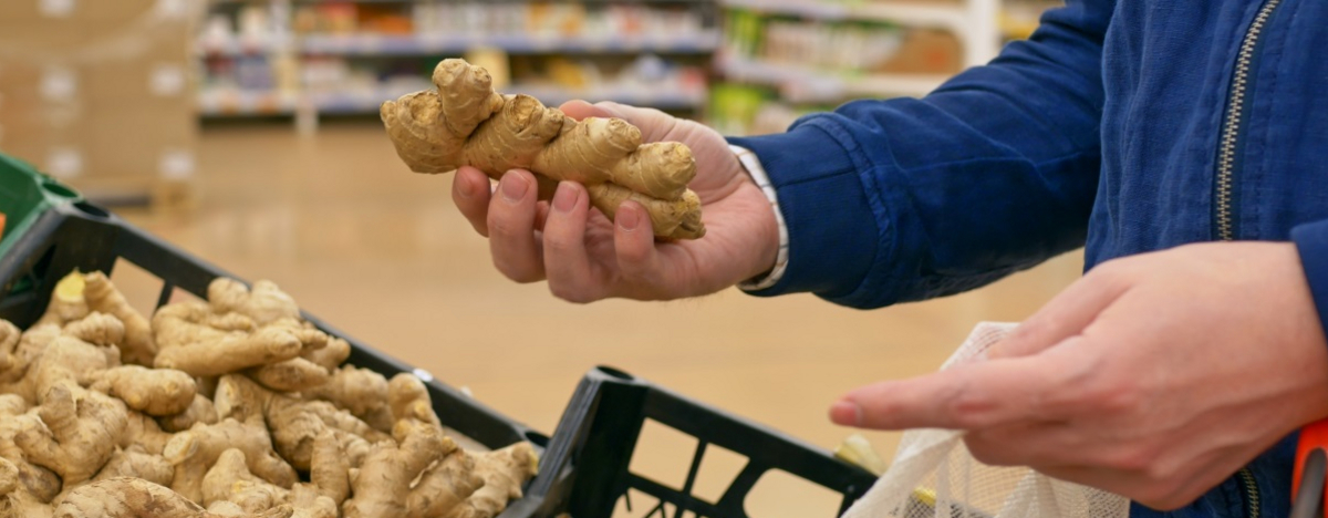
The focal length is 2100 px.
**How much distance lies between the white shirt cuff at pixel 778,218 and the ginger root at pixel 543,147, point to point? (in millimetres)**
131

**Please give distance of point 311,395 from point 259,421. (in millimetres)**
39

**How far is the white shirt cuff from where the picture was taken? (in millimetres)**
1013

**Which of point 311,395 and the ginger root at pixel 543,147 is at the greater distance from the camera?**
point 311,395

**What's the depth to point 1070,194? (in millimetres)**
1066

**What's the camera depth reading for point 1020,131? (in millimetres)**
1058

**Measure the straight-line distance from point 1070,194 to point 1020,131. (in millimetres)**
42

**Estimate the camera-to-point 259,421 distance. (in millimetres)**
1095

